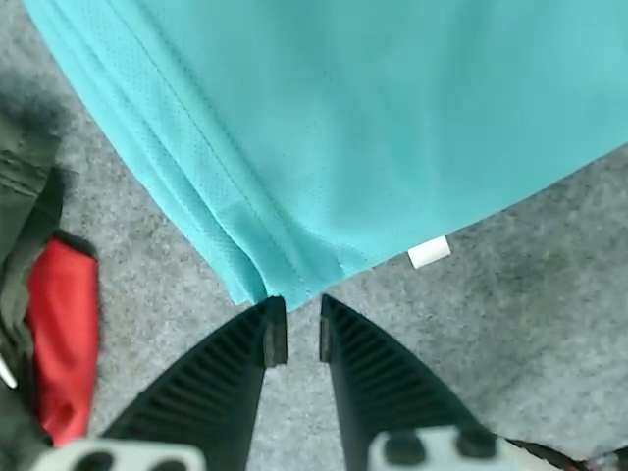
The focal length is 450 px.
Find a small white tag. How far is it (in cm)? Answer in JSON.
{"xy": [430, 251], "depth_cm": 15.7}
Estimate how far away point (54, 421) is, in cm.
14.6
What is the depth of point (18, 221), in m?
0.114
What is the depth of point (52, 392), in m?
0.142
